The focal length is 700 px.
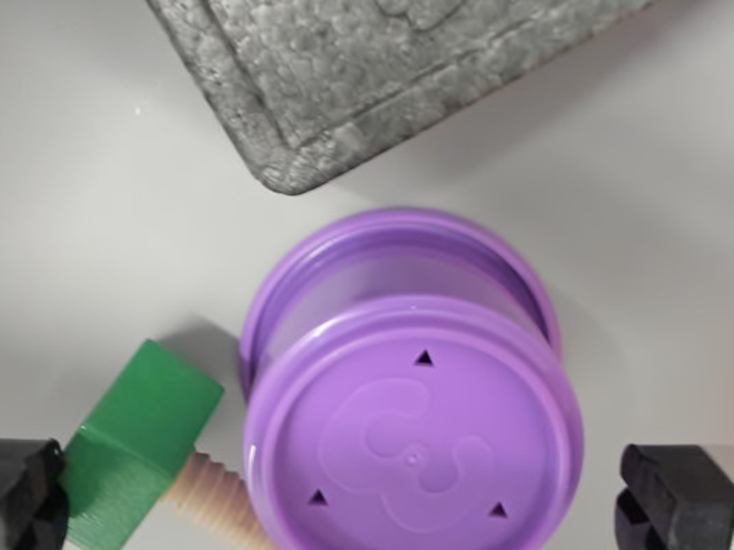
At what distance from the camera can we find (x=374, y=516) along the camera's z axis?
0.333ft

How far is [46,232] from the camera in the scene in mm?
120

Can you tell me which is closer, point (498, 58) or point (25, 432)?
point (498, 58)

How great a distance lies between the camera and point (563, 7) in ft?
0.295

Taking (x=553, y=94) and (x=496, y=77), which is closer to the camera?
(x=496, y=77)

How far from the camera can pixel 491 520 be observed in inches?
3.99

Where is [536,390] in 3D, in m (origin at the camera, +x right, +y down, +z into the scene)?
(0.023, 0.016, 0.094)

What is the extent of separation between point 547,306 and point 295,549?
6.2cm

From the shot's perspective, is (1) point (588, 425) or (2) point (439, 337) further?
(1) point (588, 425)

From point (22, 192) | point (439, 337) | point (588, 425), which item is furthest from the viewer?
point (588, 425)

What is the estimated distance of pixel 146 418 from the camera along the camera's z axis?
11.1cm

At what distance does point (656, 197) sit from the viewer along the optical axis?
0.411 feet

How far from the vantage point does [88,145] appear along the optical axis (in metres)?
0.115

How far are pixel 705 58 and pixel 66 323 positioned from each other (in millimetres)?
120

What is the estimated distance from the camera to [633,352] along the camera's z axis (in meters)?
0.134

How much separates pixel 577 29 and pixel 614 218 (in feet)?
0.148

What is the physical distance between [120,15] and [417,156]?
0.170ft

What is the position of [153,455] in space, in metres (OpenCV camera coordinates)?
(-0.033, 0.028, 0.107)

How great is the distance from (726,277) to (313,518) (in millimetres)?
87

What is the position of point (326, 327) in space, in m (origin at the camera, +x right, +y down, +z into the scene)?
(-0.005, 0.007, 0.092)

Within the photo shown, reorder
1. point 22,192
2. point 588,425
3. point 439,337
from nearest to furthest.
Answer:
point 439,337
point 22,192
point 588,425

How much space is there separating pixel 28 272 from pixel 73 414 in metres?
0.028

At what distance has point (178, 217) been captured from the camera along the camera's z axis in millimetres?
121
